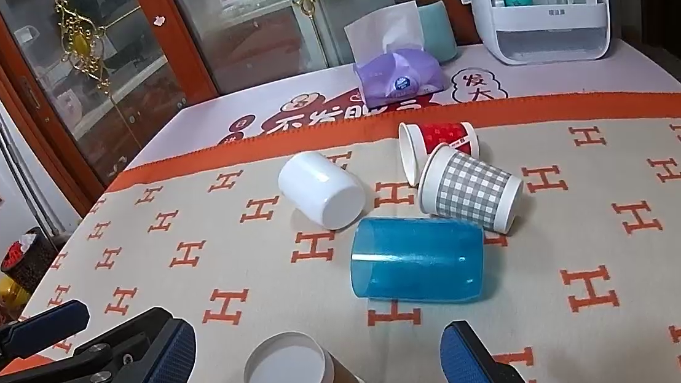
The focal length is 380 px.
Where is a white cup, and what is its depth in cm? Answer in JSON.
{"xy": [321, 190], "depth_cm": 39.1}
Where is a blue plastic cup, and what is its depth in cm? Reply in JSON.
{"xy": [417, 260], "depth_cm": 28.5}
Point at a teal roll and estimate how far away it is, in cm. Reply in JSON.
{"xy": [437, 27], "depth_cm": 61.0}
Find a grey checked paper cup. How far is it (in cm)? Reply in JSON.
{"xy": [471, 190], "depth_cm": 31.7}
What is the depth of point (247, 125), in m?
0.719
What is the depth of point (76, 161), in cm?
123.8
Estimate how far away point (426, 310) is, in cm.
30.9
